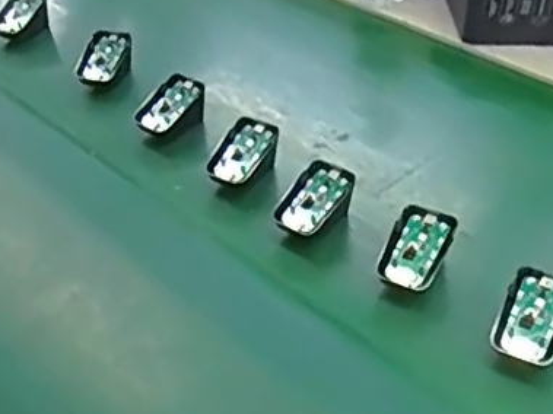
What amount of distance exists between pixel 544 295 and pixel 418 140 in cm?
52.6

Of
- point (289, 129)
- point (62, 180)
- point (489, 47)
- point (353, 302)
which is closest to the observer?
point (353, 302)

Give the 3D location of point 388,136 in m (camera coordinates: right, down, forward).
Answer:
(0.146, -0.092, 1.060)

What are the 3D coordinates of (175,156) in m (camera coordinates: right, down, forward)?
(-0.094, -0.047, 0.759)

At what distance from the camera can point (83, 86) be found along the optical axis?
2.808 ft

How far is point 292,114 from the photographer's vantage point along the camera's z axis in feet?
2.628

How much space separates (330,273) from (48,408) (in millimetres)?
240

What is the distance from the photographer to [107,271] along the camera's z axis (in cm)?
61.7

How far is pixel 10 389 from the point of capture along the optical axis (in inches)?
20.99

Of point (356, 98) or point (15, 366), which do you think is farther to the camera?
point (356, 98)

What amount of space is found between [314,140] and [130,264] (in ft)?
0.750

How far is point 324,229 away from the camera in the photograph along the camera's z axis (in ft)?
2.192

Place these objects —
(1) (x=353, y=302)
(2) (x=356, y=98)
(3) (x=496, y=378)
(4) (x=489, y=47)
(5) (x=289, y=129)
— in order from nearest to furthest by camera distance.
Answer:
(3) (x=496, y=378) < (1) (x=353, y=302) < (5) (x=289, y=129) < (4) (x=489, y=47) < (2) (x=356, y=98)

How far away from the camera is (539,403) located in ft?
1.729

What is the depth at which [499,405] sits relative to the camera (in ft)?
1.727

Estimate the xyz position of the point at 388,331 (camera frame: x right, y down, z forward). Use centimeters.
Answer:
(8.1, 9.0, 58.0)

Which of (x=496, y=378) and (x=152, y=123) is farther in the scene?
(x=152, y=123)

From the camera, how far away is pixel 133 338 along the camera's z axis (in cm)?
56.8

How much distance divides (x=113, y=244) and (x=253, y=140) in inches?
6.15

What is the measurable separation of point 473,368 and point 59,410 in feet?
0.917

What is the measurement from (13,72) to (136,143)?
274 millimetres

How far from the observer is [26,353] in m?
0.558
